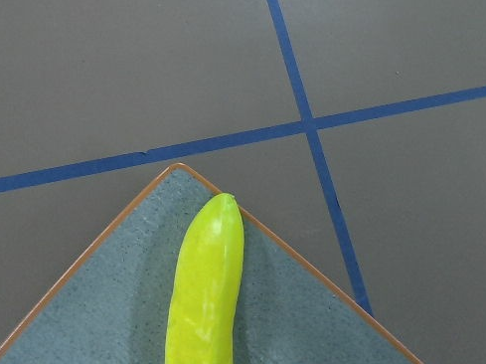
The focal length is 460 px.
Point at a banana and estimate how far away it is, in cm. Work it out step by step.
Location: (207, 279)
Opposite edges: (175, 276), (238, 283)
Size in the image = √((238 - 175)² + (283 - 276)²) = 63 px
True size ≈ 3.6 cm
Depth = focal length · true size / size in the image = 460 · 3.6 / 63 = 26.3 cm
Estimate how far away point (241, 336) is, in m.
0.28
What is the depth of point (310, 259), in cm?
34.9
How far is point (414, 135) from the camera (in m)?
0.40
